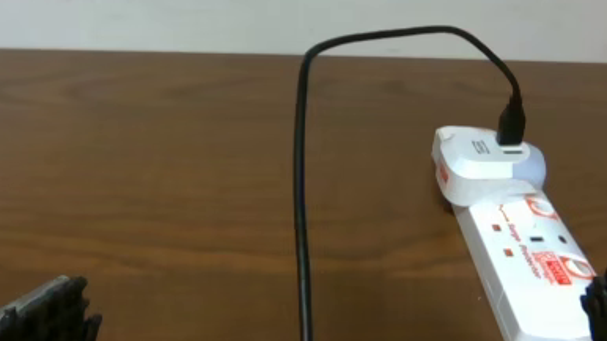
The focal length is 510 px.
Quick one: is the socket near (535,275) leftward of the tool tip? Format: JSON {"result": false}
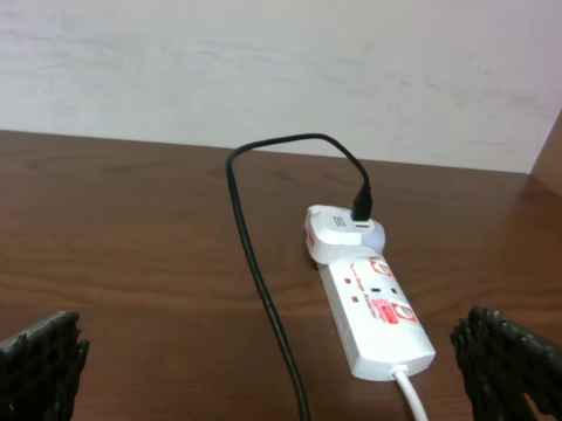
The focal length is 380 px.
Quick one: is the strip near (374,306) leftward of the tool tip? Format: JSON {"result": false}
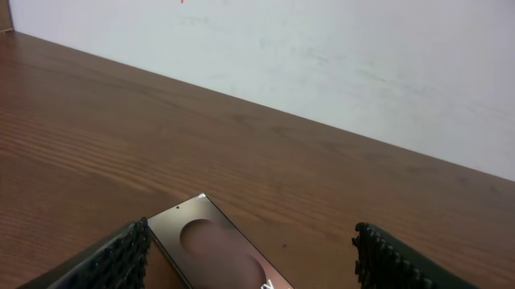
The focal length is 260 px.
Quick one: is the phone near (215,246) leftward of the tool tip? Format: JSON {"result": true}
